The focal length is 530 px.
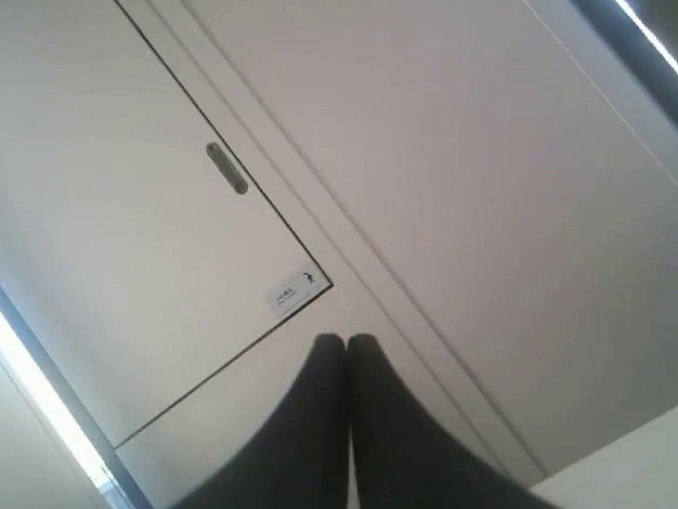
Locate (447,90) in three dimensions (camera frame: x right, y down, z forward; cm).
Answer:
(17.9, -27.0, 87.3)

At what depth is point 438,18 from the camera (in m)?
0.867

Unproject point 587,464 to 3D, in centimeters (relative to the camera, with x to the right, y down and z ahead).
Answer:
(30.4, 25.6, 67.2)

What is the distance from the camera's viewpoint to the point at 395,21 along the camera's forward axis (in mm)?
875

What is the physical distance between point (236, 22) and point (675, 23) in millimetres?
700

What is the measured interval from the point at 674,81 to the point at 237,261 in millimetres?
759

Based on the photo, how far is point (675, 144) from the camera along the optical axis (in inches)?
32.83

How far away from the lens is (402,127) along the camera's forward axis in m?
0.887

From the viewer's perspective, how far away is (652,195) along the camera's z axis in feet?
2.769

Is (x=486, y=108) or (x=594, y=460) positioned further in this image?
(x=486, y=108)

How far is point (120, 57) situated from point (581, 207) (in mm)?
824

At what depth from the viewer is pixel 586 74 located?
2.769 ft

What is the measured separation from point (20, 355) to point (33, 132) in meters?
0.400

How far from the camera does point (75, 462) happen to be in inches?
36.81

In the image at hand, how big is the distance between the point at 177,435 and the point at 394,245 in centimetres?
51.1

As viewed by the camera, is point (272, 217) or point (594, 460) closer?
point (594, 460)

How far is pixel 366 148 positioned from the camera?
2.946 ft

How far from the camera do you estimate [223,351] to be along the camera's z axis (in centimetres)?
94.5

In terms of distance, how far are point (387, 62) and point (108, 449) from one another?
828 millimetres

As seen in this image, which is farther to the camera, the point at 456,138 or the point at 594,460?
the point at 456,138

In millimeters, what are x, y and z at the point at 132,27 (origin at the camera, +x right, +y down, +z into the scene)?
(-363, -400, 930)
